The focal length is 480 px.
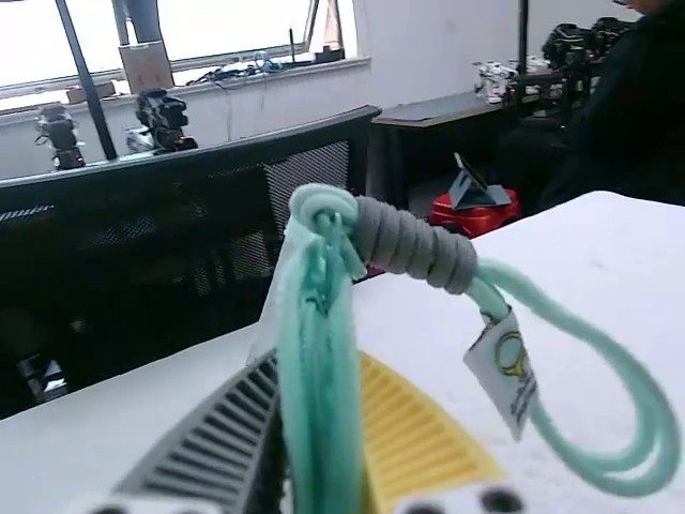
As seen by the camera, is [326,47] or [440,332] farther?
[326,47]

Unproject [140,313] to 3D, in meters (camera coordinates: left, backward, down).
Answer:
(0.256, -0.612, 0.072)

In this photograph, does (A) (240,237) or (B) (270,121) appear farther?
(B) (270,121)

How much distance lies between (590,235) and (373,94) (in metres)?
1.85

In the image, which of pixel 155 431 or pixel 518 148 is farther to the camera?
pixel 518 148

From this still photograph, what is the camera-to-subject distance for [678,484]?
271 mm

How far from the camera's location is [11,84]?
1736mm

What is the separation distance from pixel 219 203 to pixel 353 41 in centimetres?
185.9

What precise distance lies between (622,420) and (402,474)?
0.31 m

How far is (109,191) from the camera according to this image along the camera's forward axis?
512mm

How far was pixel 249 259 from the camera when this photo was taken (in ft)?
2.09

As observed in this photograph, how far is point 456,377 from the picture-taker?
404mm

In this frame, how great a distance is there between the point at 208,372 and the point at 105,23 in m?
1.83

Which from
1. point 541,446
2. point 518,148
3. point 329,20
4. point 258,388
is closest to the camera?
point 258,388

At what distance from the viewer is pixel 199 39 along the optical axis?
2005 mm

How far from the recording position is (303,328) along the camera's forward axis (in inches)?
4.16

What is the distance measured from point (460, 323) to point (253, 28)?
1.97 metres

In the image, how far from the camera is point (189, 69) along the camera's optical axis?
2025 mm

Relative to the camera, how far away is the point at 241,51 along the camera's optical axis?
81.85 inches

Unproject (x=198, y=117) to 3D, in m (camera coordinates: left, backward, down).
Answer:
(0.599, -2.003, -0.575)

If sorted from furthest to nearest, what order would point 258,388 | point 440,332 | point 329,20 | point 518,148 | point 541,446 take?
point 329,20, point 518,148, point 440,332, point 541,446, point 258,388

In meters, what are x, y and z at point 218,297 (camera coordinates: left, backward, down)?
(0.165, -0.640, 0.054)

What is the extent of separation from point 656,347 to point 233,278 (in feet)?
1.54
